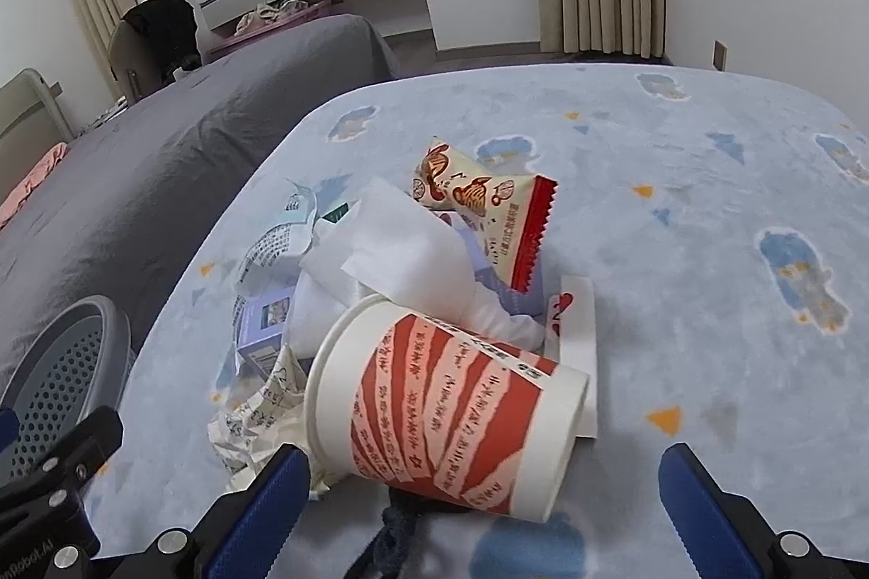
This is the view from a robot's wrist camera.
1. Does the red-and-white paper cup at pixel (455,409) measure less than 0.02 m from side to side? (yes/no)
No
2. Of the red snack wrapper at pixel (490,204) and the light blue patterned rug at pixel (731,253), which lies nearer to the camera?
The red snack wrapper
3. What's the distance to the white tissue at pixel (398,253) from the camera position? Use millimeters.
159 mm
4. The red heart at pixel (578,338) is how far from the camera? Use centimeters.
19.8 cm
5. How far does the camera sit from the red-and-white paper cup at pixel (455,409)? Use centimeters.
12.4 cm
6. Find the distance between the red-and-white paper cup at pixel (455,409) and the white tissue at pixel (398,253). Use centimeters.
6.7 cm
